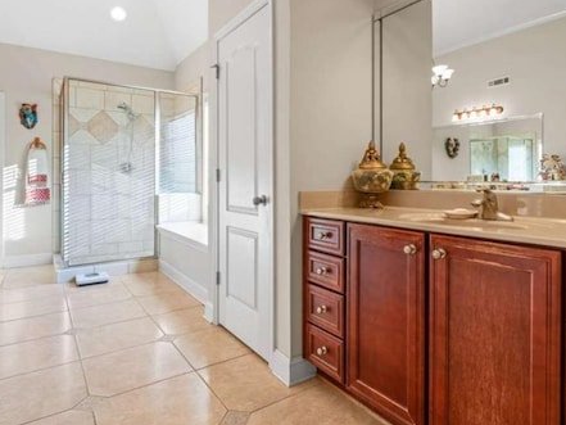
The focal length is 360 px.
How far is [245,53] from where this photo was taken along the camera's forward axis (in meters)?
2.22

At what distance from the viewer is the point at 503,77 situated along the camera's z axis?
1.63m

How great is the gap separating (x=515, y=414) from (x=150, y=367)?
1810 mm

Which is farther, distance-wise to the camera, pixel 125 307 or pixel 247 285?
pixel 125 307

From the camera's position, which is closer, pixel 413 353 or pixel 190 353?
pixel 413 353

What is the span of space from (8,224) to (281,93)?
413cm

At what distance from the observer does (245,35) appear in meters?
2.21

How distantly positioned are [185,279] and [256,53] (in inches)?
90.9

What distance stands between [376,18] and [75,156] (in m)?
3.49

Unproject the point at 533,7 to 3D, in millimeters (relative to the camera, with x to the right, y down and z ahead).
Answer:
(1126, -924, 1505)

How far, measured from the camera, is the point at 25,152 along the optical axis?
4.38m

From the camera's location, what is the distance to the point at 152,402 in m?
1.81

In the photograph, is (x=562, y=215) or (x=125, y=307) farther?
(x=125, y=307)

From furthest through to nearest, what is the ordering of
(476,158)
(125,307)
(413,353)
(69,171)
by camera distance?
(69,171) → (125,307) → (476,158) → (413,353)

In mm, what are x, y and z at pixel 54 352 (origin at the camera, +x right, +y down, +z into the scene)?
(-1397, 849, 2335)

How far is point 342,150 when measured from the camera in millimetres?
2047

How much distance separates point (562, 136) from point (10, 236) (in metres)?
5.32

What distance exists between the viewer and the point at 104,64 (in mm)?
4690

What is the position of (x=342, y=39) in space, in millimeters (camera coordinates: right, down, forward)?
(344, -1006, 1999)

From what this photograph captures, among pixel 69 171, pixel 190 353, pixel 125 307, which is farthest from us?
pixel 69 171

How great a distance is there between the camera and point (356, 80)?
6.76ft

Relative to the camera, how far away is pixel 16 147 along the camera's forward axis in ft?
14.2

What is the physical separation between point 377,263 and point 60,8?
4.69 metres
